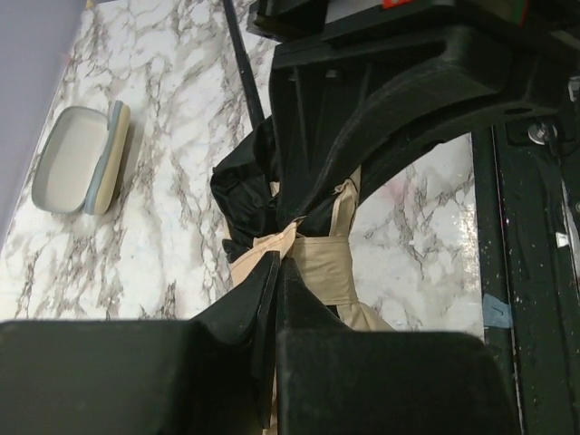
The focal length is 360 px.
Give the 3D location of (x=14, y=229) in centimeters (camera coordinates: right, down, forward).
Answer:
(-45.9, 1.3, 57.9)

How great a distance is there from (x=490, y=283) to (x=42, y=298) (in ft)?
1.988

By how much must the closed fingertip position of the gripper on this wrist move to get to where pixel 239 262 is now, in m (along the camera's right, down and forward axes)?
(-0.020, 0.001, 0.025)

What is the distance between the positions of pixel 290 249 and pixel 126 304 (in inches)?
16.41

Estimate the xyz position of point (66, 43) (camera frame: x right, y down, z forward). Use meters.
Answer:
(-0.450, -0.354, 0.699)

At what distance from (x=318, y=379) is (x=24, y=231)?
0.696 meters

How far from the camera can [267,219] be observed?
0.171 meters

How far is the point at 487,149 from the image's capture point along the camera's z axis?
0.434 meters

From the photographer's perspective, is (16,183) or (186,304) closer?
(186,304)

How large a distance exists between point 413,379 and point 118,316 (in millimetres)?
527

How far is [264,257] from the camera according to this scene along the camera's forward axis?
0.138 m

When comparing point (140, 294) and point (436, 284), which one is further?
point (140, 294)

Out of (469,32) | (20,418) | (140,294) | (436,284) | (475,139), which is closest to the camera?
(20,418)

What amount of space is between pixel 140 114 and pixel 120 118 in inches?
2.64

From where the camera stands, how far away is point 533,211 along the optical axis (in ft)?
1.309

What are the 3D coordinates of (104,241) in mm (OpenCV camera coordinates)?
(-280, 29, 527)

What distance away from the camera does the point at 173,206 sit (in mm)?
517

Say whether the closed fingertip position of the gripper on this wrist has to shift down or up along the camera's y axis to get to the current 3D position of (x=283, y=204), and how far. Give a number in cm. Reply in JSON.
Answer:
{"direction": "up", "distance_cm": 2.7}

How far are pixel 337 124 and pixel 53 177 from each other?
0.574m

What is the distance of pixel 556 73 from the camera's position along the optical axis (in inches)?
3.87

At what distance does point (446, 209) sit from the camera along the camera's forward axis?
42.2cm

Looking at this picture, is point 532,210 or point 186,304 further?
point 186,304

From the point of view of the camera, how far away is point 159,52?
2.072 ft

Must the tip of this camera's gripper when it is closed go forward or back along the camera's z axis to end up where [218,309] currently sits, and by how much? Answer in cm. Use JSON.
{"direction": "back", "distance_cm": 6.2}

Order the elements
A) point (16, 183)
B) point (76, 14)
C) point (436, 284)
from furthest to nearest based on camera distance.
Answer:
point (76, 14) → point (16, 183) → point (436, 284)

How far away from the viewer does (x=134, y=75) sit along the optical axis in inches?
24.68

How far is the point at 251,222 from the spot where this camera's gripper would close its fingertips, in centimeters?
3.4
